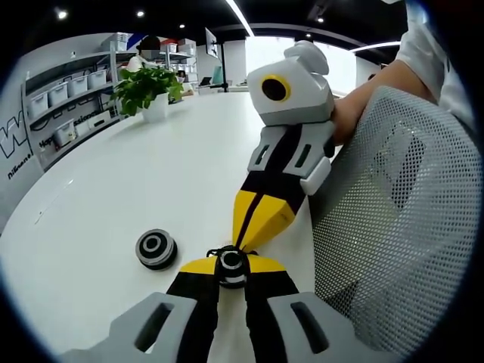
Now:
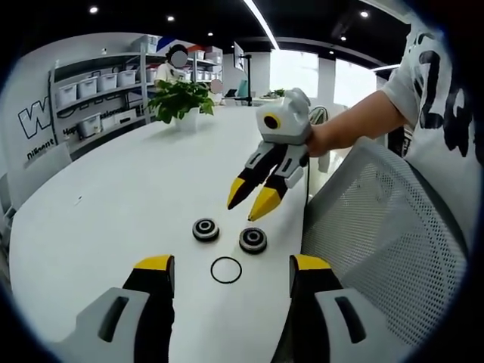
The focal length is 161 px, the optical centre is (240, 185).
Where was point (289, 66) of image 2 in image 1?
[265, 52]
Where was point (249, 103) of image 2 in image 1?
[226, 90]
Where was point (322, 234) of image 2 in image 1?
[342, 233]
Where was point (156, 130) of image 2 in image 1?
[125, 125]
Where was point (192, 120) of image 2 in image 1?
[160, 109]
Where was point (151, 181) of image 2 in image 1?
[105, 182]
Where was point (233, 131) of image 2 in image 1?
[206, 114]
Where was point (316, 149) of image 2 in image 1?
moved
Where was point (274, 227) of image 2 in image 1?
hidden
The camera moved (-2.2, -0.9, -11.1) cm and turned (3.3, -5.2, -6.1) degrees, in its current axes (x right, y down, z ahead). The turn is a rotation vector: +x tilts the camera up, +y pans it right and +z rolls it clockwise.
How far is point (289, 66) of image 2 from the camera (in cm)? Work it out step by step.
In image 1: (265, 52)
Lens distortion: too large to triangulate
Estimated depth ≈ 397.4 cm
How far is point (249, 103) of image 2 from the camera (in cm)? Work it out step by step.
In image 1: (226, 90)
Lens distortion: too large to triangulate
Estimated depth ≈ 195.5 cm
